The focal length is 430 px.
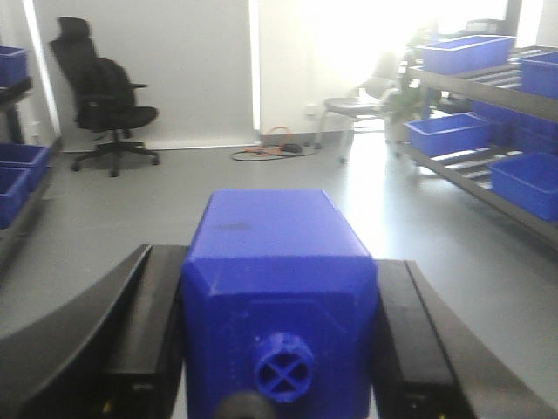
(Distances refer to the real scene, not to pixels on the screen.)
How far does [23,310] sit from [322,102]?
2.68m

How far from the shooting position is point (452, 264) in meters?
2.01

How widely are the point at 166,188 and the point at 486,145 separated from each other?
2090 millimetres

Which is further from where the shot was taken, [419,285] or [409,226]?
[409,226]

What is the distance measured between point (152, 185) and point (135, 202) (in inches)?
11.18

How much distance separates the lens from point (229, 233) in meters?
0.11

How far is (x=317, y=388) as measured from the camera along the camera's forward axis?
9.2 centimetres

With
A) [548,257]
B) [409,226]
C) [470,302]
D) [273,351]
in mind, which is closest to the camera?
[273,351]

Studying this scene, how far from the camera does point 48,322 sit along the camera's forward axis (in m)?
0.08

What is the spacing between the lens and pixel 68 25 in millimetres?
3001

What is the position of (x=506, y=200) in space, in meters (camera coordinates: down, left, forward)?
(0.055, -1.161, 2.094)

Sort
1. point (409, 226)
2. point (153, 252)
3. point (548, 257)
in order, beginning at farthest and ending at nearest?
point (409, 226), point (548, 257), point (153, 252)

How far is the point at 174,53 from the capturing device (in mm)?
3357

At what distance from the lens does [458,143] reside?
271.8 cm

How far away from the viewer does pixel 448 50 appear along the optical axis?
8.122ft

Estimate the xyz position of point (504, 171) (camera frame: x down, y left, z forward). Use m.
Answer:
(-0.085, -1.154, 2.105)

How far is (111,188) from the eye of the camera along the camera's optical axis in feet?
9.44

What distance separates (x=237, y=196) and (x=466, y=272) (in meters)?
2.05

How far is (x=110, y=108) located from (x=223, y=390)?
3.20 meters

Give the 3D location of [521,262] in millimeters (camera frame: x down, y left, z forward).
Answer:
(339, -1178, 2001)

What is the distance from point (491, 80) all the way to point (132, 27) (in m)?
2.46

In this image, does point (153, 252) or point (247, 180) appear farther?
point (247, 180)

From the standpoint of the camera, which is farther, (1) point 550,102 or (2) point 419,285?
(1) point 550,102
